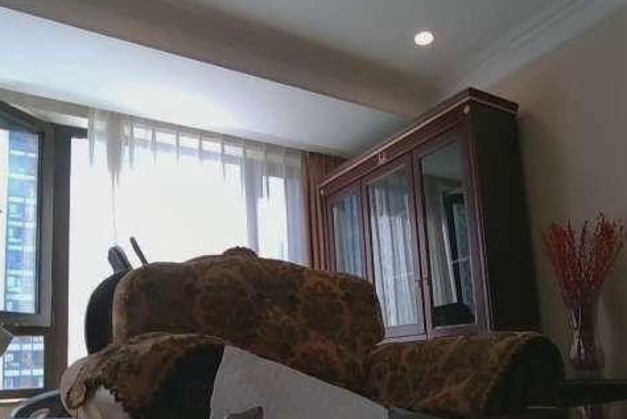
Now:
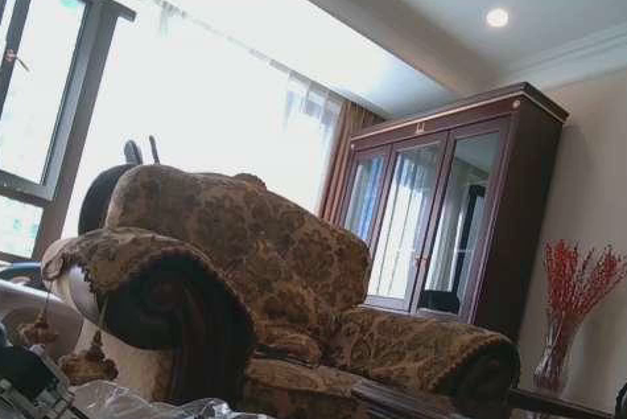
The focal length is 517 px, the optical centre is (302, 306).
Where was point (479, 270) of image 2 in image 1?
[482, 273]
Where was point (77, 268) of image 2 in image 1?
[104, 391]
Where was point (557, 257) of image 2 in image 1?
[553, 239]
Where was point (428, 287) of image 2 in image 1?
[435, 304]
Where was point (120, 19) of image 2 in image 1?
[74, 139]
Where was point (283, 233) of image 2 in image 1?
[287, 294]
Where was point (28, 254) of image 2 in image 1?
[39, 384]
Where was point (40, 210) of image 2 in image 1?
[41, 339]
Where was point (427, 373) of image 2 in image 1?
[473, 392]
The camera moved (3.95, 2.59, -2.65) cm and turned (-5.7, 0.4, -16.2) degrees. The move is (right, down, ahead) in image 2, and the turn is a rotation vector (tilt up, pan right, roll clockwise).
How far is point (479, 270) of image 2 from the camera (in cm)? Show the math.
Match in image 1: (482, 273)
Lens distortion: small
Without the rotation = (482, 273) rotated by (5.7, -0.4, 16.2) degrees = (488, 273)
Parallax in x = 488 - 479 = 9 px, too small to triangulate
Depth: about 267.2 cm
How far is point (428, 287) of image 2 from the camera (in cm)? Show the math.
Match in image 1: (435, 304)
Lens distortion: small
Without the rotation = (435, 304) rotated by (5.7, -0.4, 16.2) degrees = (434, 290)
Parallax in x = 434 - 428 = 6 px, too small to triangulate
Depth: about 300.8 cm
